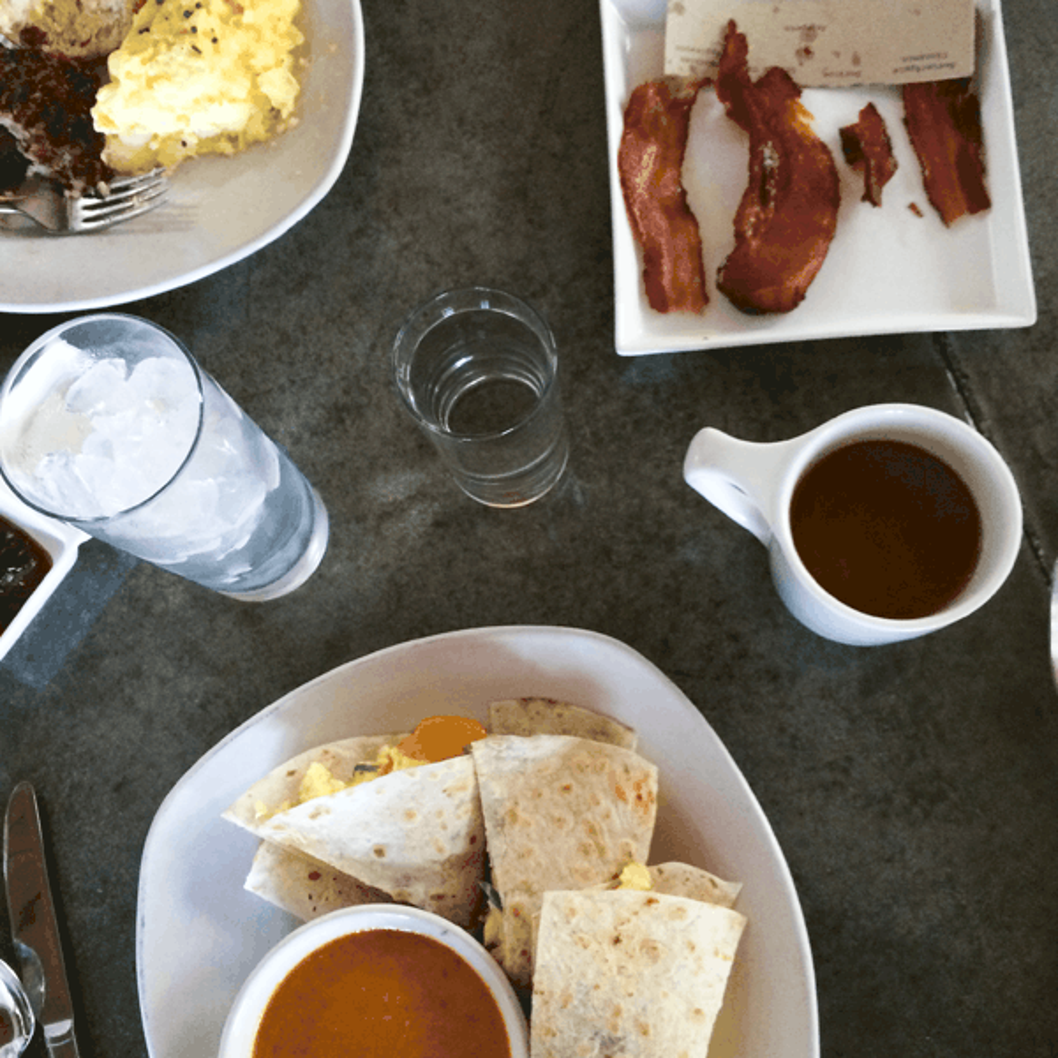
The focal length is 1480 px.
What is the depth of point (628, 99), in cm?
58.8
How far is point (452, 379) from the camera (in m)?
0.597
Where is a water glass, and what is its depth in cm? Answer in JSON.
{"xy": [485, 394], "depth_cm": 60.5}
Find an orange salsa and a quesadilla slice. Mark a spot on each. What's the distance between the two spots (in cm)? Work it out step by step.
Orange salsa: pixel (381, 1004), depth ≈ 51.9 cm
Quesadilla slice: pixel (378, 820), depth ≈ 51.9 cm
Offset in the image plane ≈ 6.4 cm
Depth offset = 51.9 - 51.9 = 0.0 cm
Distance = √(offset in the image plane² + depth offset²) = √(6.4² + 0.0²) = 6.4 cm
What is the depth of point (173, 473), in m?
0.501
